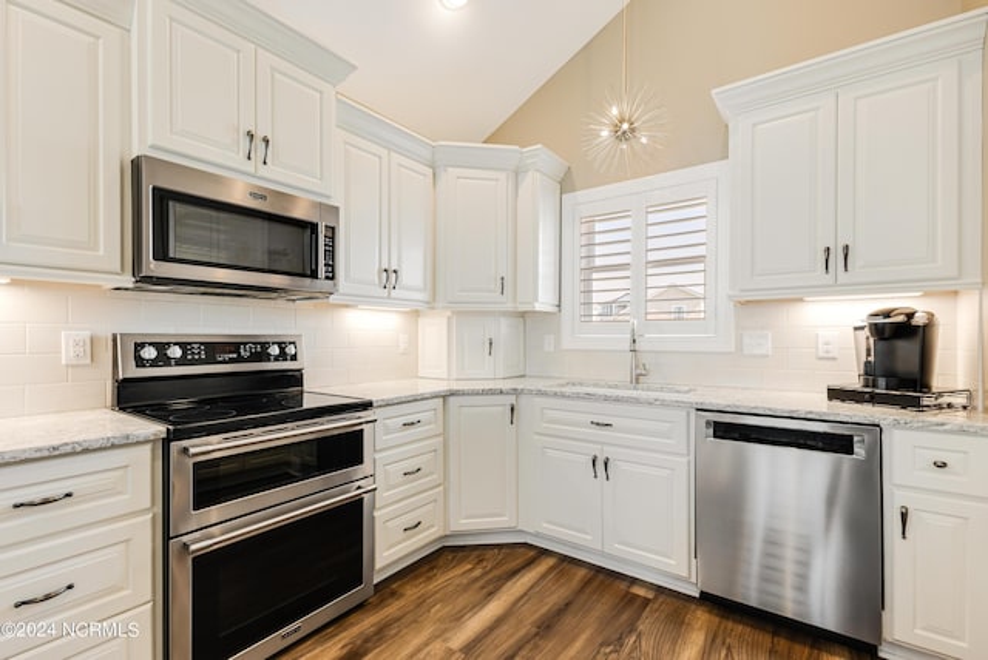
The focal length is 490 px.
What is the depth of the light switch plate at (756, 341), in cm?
267.4
